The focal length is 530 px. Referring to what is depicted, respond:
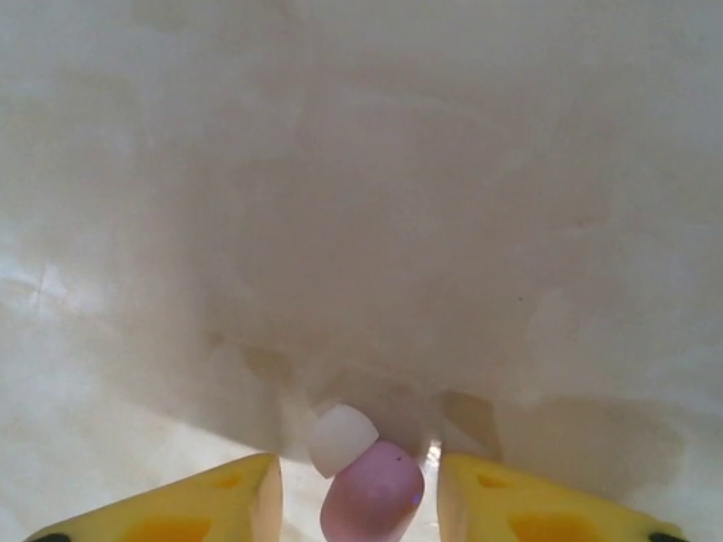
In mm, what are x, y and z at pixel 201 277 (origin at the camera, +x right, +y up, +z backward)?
(-28, -1, -93)

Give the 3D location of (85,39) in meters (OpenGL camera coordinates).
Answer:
(-0.045, 0.038, -0.086)

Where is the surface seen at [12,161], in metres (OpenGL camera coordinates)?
(-0.064, 0.020, -0.095)

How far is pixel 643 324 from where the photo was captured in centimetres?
8.0

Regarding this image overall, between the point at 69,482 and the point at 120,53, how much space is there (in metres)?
0.091

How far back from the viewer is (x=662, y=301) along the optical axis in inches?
3.07

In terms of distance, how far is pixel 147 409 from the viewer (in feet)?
0.340

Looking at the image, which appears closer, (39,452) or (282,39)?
(282,39)

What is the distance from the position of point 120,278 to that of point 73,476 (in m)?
0.050

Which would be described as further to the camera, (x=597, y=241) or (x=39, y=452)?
(x=39, y=452)

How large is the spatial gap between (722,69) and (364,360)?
67 millimetres

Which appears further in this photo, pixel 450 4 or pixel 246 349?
pixel 246 349

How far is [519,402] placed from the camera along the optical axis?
87mm

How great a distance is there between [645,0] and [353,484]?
0.083m

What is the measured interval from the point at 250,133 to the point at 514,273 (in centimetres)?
4.7

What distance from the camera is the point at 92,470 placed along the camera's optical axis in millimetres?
111

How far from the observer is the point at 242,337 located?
95mm

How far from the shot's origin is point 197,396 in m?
0.100

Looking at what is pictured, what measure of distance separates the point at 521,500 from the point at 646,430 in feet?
0.090

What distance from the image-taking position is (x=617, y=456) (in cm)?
8.6

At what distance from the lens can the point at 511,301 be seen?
0.083 meters
